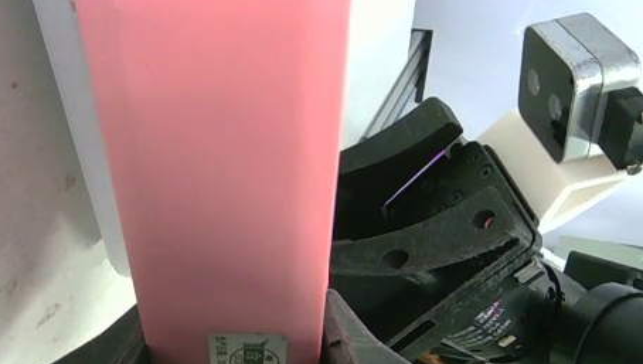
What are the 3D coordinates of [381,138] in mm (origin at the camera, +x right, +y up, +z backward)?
(25, 18, -268)

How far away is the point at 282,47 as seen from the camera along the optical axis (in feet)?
0.242

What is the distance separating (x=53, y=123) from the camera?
0.565 feet

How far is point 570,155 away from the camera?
229mm

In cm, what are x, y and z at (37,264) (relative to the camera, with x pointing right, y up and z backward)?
(-8.7, -2.5, -17.9)

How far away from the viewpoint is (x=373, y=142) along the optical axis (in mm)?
268

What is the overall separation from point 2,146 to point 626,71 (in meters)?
0.194

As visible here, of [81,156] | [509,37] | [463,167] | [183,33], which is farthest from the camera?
[509,37]

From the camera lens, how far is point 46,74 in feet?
0.543

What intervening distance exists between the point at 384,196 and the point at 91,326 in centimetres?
13.0

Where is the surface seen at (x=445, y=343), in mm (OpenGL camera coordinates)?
(53, -70, -265)

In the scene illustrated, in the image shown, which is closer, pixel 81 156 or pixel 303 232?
pixel 303 232

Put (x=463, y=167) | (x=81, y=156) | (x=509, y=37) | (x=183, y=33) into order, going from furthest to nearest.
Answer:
(x=509, y=37)
(x=463, y=167)
(x=81, y=156)
(x=183, y=33)

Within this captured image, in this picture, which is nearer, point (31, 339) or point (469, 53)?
point (31, 339)

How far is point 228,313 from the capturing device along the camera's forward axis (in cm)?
10.0

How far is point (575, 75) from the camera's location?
0.212 metres

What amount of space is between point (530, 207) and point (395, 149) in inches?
2.26

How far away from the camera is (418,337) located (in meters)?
0.236

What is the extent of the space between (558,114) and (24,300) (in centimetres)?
19.0

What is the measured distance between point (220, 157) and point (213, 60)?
0.014 m

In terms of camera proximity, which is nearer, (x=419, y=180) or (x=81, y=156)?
(x=81, y=156)

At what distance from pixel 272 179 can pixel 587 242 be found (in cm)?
80.5

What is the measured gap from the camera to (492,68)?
71.9 centimetres
